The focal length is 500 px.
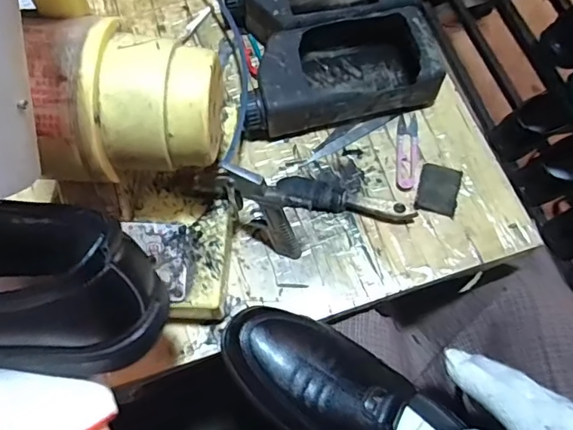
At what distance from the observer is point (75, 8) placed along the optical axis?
0.354 meters

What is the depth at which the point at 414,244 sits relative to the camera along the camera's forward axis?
0.520 metres

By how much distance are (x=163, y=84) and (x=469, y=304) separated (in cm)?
42.2

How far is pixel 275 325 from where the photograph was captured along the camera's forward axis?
1.459 feet

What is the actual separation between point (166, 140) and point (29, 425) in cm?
20.3

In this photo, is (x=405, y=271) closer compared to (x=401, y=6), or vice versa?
(x=405, y=271)

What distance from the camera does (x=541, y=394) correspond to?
379 millimetres

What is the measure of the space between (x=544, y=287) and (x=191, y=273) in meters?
0.369

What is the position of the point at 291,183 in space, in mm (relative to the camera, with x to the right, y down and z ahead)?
(6, -34, 532)

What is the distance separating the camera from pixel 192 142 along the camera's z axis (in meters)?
0.365

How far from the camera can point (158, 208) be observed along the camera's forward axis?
0.478m

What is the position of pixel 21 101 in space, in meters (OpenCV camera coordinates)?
(-0.120, -0.051, 0.231)

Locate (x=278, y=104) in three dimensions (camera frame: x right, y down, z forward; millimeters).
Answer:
(-8, -114, 518)

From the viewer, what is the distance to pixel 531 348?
49.2 cm

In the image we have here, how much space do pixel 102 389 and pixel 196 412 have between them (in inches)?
24.07

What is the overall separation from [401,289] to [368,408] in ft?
0.475

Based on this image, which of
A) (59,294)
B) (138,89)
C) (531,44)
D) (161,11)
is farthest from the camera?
(531,44)

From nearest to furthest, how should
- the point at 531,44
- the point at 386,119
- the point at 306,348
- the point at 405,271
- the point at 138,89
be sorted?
the point at 138,89
the point at 306,348
the point at 405,271
the point at 386,119
the point at 531,44

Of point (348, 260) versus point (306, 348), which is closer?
point (306, 348)

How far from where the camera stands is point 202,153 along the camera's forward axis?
37.6 centimetres

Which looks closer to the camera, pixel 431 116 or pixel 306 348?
pixel 306 348

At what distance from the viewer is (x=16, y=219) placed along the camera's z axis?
1.112 ft

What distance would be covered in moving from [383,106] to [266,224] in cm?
20.4
